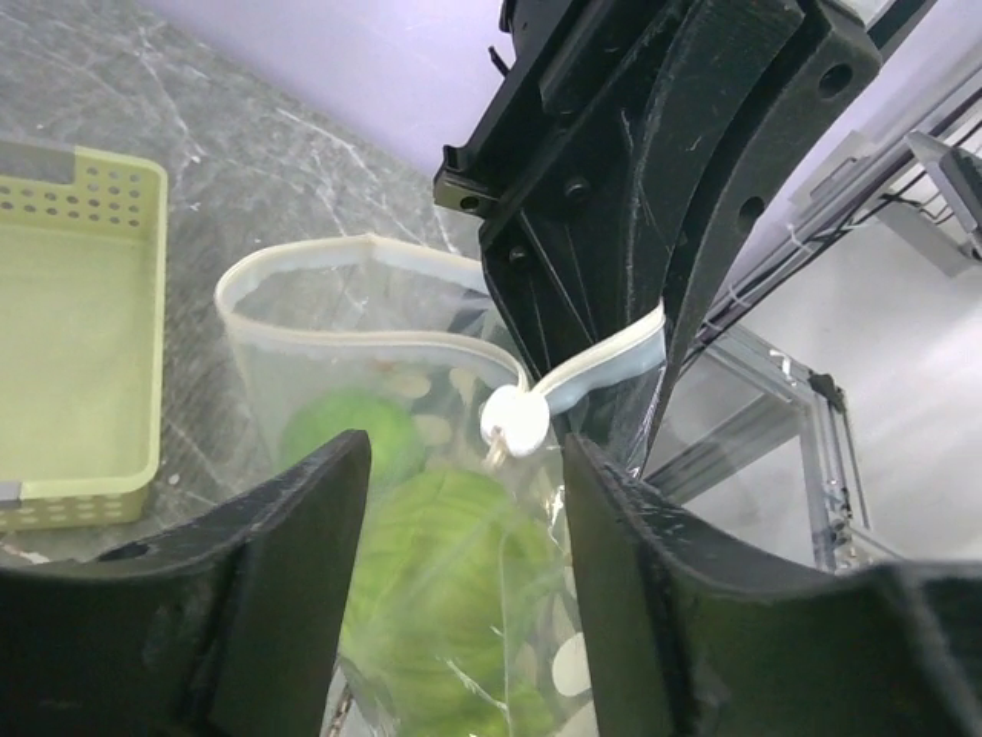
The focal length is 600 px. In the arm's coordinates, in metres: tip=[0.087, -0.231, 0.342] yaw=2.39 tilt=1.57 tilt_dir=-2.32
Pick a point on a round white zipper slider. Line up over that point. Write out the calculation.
Round white zipper slider: at (514, 418)
Going straight down, the gripper lands at: (494, 448)
Gap right in the picture ≈ -0.004 m
Gap up in the picture ≈ -0.004 m
Picture right, in the arm's axes = (cos(yaw), sin(yaw)) = (cos(2.39), sin(2.39)) = (-0.731, 0.683)
Picture up, in the arm's axes = (-sin(yaw), cos(yaw)) = (-0.683, -0.731)
Move = gap right × picture right + gap up × picture up = -0.004 × (-0.731, 0.683) + (-0.004) × (-0.683, -0.731) = (0.006, 0.000) m
New position = tip + move = (0.087, -0.231) + (0.006, 0.000) = (0.093, -0.231) m
Distance to move = √(0.006² + 0.000²) = 0.006 m
Lined up already (within 0.02 m)? 0.006 < 0.02, so yes
